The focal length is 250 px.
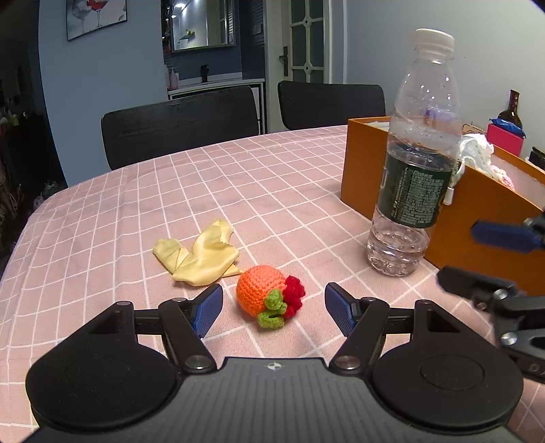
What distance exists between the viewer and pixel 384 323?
0.266 feet

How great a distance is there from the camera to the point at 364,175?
11.68 inches

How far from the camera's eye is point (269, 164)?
0.466 metres

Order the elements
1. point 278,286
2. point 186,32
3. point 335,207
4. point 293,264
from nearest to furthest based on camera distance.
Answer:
point 278,286 → point 293,264 → point 335,207 → point 186,32

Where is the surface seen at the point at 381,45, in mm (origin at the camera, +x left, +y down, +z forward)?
(-478, -820, 850)

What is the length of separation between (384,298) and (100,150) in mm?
1939

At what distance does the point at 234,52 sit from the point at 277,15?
70.0 centimetres

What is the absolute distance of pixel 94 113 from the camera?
129.6cm

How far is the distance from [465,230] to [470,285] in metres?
0.130

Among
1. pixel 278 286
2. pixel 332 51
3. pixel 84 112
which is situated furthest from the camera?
pixel 84 112

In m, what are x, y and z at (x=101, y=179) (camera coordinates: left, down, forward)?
(0.384, -0.108, 0.464)

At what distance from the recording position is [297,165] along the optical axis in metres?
0.455

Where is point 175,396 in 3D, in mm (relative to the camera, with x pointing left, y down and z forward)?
(23, 39, 47)

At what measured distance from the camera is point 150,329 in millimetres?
88

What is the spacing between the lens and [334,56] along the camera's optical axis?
43.52 inches

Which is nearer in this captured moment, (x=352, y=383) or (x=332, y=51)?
(x=352, y=383)

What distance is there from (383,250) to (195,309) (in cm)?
19.0

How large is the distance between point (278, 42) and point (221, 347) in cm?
209.1

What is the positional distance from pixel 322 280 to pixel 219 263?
0.101m

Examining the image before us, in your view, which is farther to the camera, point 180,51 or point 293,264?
point 180,51

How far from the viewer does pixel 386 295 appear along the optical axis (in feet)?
0.710

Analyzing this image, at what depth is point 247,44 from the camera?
1874 mm
